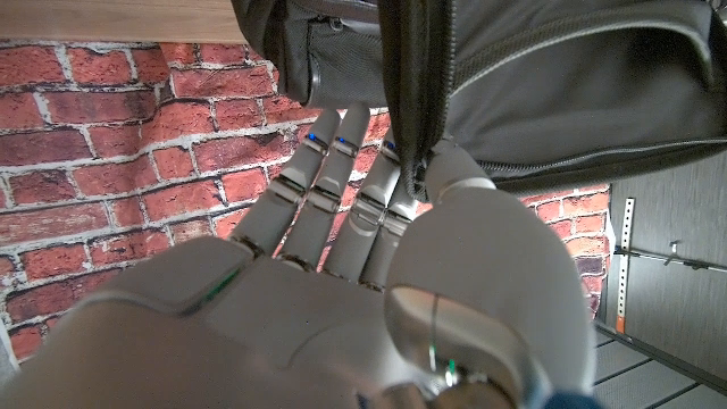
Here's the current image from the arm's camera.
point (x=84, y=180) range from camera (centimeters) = 53
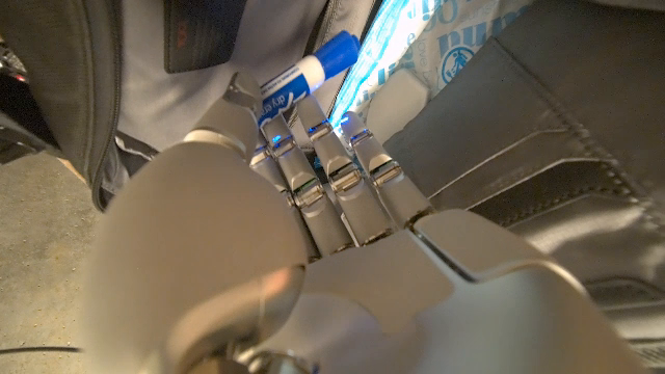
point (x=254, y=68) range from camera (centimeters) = 17
